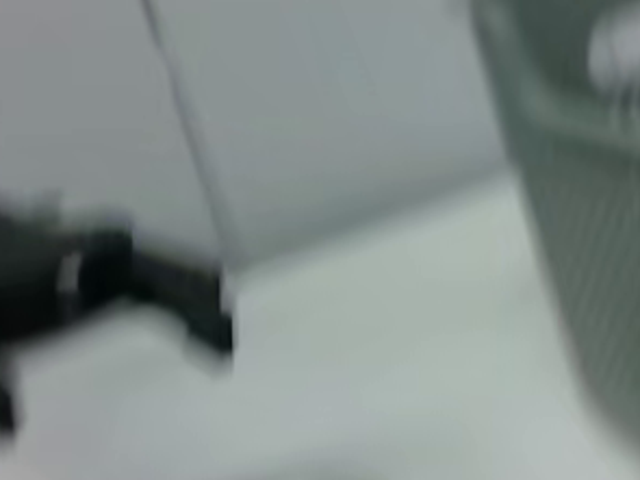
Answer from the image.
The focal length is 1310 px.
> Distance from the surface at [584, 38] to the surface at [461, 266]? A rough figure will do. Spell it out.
two hundred six millimetres
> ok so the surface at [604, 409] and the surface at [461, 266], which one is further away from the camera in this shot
the surface at [461, 266]
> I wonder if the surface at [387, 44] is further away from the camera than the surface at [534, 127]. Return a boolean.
true
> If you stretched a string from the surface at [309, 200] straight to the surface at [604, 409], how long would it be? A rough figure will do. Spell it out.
four hundred twenty millimetres
